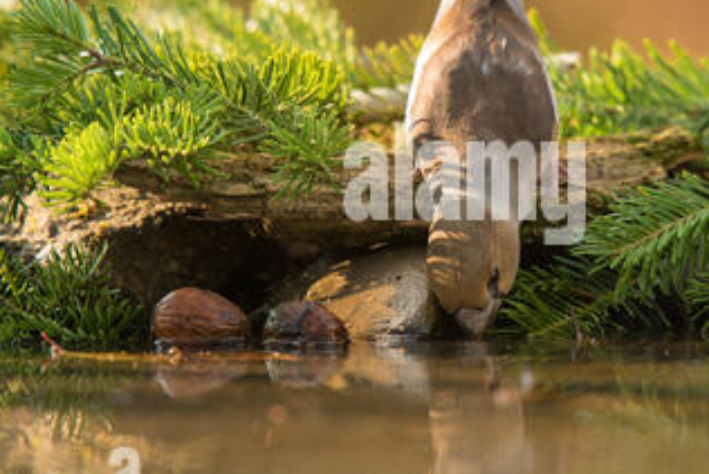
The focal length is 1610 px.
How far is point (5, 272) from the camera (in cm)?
63.1
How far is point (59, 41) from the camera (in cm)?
62.3
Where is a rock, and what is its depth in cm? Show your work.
Pixel: (380, 295)
Edges: (308, 290), (434, 302)
Size in the image = √((434 − 308)² + (302 − 290)²) = 127 px
Actual size ≈ 5.0 cm
Distance = focal length × actual size / size in the image = 1610 × 5.0 / 127 = 63.4 cm
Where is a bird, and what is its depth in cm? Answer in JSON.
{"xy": [476, 108], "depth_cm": 60.1}
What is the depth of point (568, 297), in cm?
65.0
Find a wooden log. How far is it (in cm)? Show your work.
Pixel: (326, 201)
Edges: (102, 205), (703, 160)
Size in the image = √((703 − 102)² + (205 − 160)²) = 603 px
Actual size ≈ 24.1 cm
Distance = focal length × actual size / size in the image = 1610 × 24.1 / 603 = 64.3 cm
